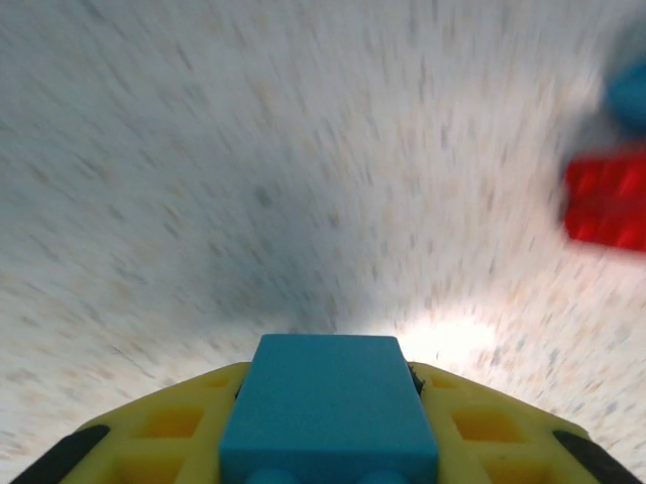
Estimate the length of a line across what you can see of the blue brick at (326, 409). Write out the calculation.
Physical span ≈ 3.2 cm
Edges: (234, 409), (423, 409)
Span in pixels = 423 − 234 = 189 px
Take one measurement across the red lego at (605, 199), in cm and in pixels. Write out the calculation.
Physical span ≈ 2.8 cm
Edges: (605, 154), (605, 245)
Span in pixels = 245 − 154 = 91 px
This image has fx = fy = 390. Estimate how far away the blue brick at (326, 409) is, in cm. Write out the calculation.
Distance from the camera = focal length × physical span ÷ span in pixels = 390 × 3.2 ÷ 189 = 6.6 cm
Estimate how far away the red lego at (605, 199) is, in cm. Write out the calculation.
Distance from the camera = focal length × physical span ÷ span in pixels = 390 × 2.8 ÷ 91 = 12.0 cm
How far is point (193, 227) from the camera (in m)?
0.126
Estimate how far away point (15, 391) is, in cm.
12.7
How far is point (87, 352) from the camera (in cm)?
12.7
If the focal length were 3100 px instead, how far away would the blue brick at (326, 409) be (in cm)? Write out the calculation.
Distance from the camera = focal length × physical span ÷ span in pixels = 3100 × 3.2 ÷ 189 = 52.5 cm
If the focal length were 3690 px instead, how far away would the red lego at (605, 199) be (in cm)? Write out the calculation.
Distance from the camera = focal length × physical span ÷ span in pixels = 3690 × 2.8 ÷ 91 = 113.5 cm
